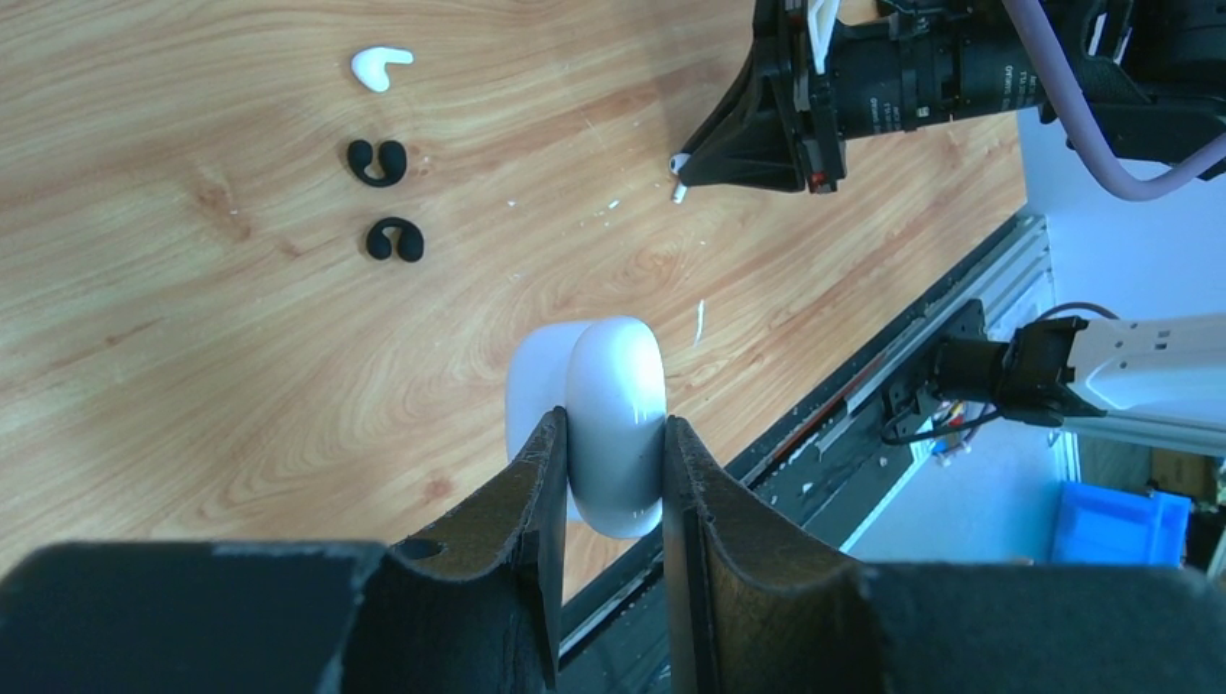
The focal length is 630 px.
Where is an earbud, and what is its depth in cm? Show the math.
Pixel: (393, 158)
Endpoints: (349, 164), (406, 164)
Size in pixels = 406 - 349 = 57 px
True size ~ 2.6 cm
Depth = focal length * true size / size in pixels = 630 * 2.6 / 57 = 28.7 cm
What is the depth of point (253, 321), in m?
0.279
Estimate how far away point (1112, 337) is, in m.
0.493
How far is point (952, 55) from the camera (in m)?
0.295
